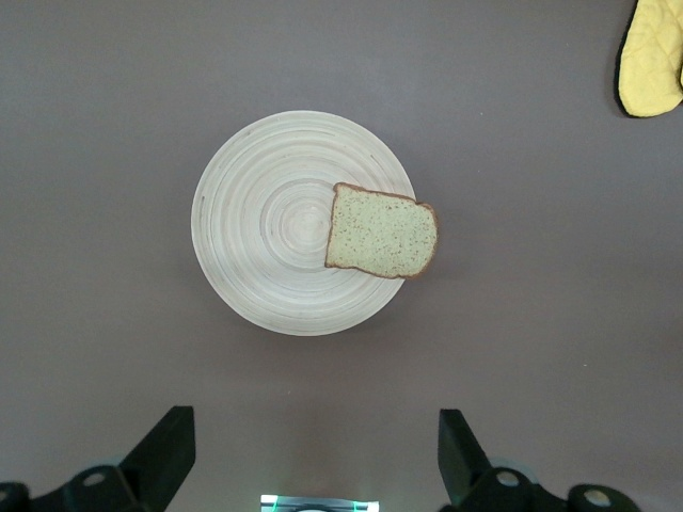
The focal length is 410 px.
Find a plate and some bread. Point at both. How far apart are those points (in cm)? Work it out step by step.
Plate: at (261, 207), depth ~ 56.6 cm
Bread: at (382, 234), depth ~ 53.8 cm
Difference in the image plane ~ 16.7 cm
Depth difference = 56.6 - 53.8 = 2.8 cm
Straight-line distance = sqrt(difference in the image plane**2 + depth difference**2) = sqrt(16.7**2 + 2.8**2) = 16.9 cm
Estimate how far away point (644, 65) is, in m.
0.525
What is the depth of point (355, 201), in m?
0.540
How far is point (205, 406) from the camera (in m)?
0.644
